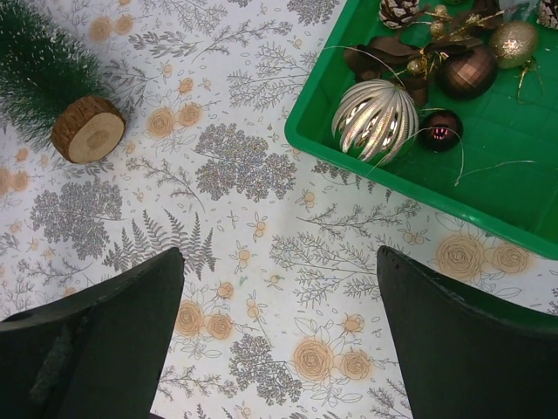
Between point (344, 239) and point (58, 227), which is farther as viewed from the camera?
point (58, 227)

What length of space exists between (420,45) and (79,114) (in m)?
0.360

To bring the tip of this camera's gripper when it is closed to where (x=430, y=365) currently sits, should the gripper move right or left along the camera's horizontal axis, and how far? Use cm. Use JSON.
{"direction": "right", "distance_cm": 4.4}

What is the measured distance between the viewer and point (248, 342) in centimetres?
36.0

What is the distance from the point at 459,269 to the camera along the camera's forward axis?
311mm

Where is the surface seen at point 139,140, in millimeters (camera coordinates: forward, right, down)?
(430, -182, -92)

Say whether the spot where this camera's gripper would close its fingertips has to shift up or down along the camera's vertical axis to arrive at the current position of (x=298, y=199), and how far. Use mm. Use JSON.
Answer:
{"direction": "up", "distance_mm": 34}

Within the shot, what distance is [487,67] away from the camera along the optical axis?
0.282m

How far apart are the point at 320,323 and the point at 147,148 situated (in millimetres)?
293

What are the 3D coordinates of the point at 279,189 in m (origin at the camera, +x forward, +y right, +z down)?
(0.369, -0.003, -0.025)

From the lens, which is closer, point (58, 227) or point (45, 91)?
point (45, 91)

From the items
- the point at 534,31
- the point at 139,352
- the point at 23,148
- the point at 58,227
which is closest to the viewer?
the point at 139,352

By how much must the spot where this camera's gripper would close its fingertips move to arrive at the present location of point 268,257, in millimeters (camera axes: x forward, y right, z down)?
(215, -13, 27)

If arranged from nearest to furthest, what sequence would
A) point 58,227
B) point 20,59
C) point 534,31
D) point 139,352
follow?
1. point 139,352
2. point 534,31
3. point 20,59
4. point 58,227

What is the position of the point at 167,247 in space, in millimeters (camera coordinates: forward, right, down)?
(401, -135, 40)

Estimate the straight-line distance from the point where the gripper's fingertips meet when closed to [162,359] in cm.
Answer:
6.0

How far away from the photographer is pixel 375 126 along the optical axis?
275 mm

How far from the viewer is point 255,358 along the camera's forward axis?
1.170 feet

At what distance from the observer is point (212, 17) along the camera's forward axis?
420 mm

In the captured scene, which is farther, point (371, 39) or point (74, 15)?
point (74, 15)

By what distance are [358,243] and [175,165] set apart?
23.3 cm

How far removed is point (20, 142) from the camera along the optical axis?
49.1 cm

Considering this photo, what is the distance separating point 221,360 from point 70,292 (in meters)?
0.225

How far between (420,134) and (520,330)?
11.05 inches

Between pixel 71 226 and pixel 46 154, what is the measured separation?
11.6 cm

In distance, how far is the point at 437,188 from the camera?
322 millimetres

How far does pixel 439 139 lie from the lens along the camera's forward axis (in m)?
0.301
